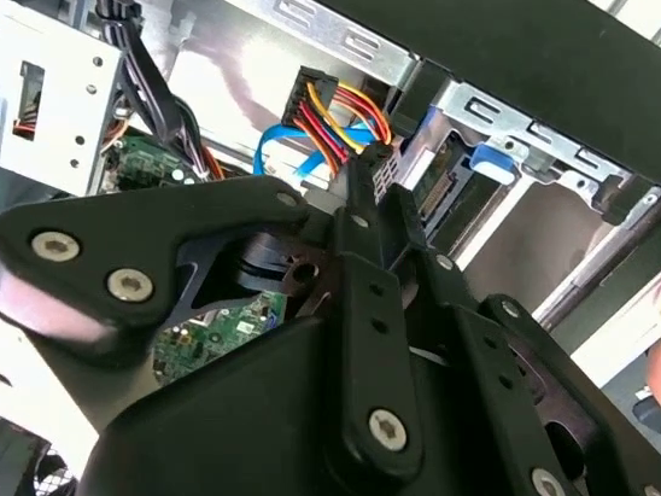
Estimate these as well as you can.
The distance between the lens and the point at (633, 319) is 446 mm.
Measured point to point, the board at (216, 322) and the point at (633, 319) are 386 mm apart.
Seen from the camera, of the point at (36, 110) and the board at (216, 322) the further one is the board at (216, 322).
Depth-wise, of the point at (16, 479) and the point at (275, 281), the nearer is the point at (275, 281).
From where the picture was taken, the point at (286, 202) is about 117 mm away.
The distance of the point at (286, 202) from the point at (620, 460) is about 87 mm.
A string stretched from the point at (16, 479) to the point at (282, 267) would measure 356 mm.
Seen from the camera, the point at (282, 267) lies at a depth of 117 mm.
